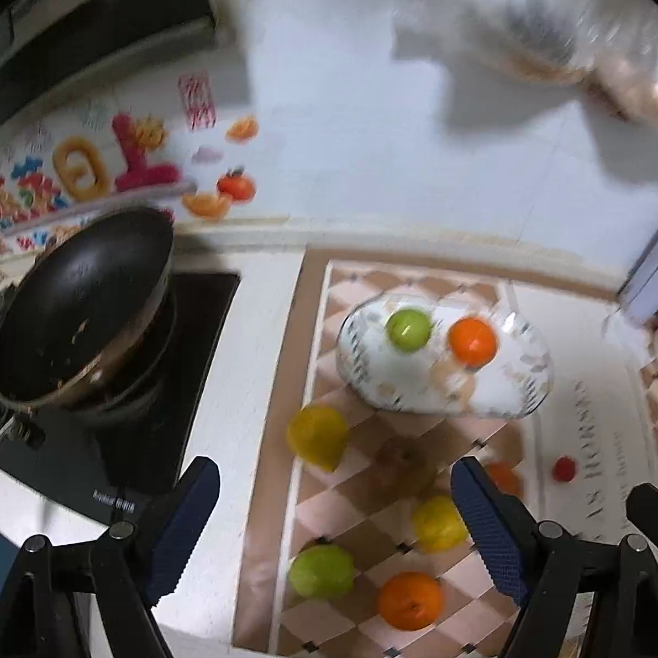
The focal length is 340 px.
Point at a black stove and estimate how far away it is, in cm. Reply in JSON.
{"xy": [105, 470], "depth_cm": 34.2}
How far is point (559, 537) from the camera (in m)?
0.063
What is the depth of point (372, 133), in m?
0.351
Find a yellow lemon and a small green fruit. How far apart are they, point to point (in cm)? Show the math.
Yellow lemon: at (317, 433), depth: about 31.4 cm
Small green fruit: at (409, 326), depth: about 37.6 cm
Difference across the image: about 14.8 cm
Depth difference = 37.6 - 31.4 = 6.2 cm
Straight-line distance = sqrt(difference across the image^2 + depth difference^2) = sqrt(14.8^2 + 6.2^2) = 16.0 cm
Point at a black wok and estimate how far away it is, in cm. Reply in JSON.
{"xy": [83, 306], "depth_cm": 39.9}
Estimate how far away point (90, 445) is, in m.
0.358
